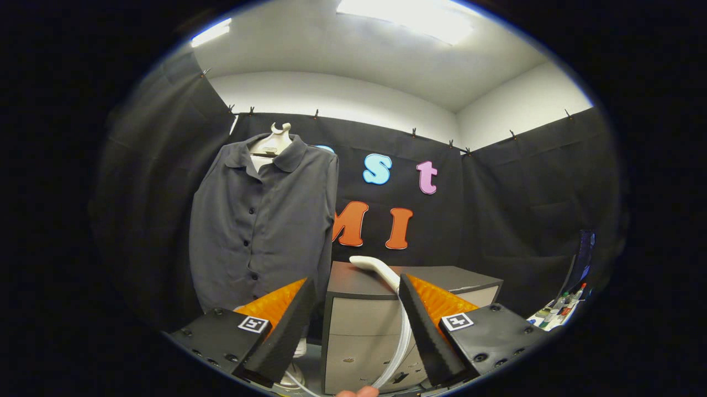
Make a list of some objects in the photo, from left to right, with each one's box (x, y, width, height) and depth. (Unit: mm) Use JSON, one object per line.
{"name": "dark gray button-up shirt", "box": [189, 133, 150, 179], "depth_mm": 427}
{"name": "white clothes hanger", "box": [250, 123, 42, 34], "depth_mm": 522}
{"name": "orange letter", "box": [332, 201, 37, 45], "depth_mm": 1206}
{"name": "white garment steamer head", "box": [349, 256, 51, 38], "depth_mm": 534}
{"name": "light blue letter", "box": [363, 154, 29, 31], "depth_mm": 1300}
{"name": "orange letter", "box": [386, 208, 27, 41], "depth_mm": 1271}
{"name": "pink letter", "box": [416, 161, 21, 34], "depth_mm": 1394}

